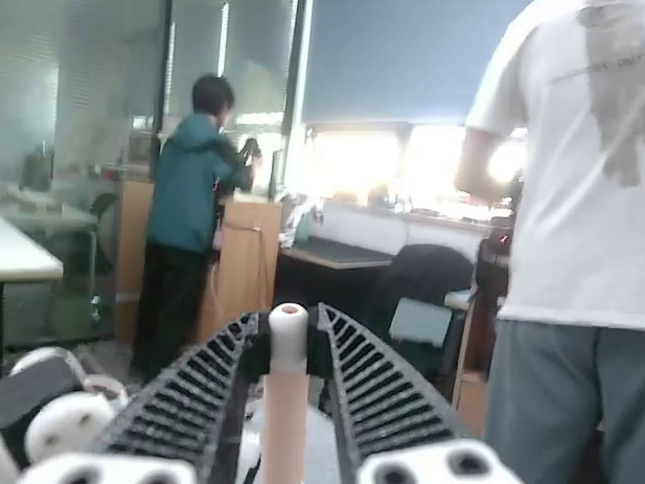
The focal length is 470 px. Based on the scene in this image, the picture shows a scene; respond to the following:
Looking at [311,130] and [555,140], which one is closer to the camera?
[555,140]

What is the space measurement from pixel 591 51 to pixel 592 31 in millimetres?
27

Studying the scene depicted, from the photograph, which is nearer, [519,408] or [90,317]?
[519,408]

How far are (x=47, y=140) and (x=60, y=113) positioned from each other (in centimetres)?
13.0

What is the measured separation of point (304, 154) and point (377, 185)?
52.6cm

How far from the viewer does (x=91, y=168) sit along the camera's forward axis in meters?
2.142

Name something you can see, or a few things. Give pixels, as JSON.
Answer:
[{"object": "pale rod", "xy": [285, 412]}]

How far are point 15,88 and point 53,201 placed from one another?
0.475 m

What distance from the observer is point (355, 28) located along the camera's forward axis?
2.335 m

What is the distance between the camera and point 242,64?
2.587m

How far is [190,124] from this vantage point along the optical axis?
1.734 m

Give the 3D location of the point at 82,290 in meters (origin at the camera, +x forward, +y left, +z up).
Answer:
(2.164, 1.098, -0.220)

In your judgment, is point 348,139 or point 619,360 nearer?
point 619,360

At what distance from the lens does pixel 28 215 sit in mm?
1989

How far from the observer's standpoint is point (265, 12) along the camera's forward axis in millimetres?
2580

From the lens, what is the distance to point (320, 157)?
250.6 centimetres

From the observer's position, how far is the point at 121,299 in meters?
2.182

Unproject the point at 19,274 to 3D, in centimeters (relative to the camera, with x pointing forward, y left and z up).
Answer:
(108.0, 69.2, -7.4)
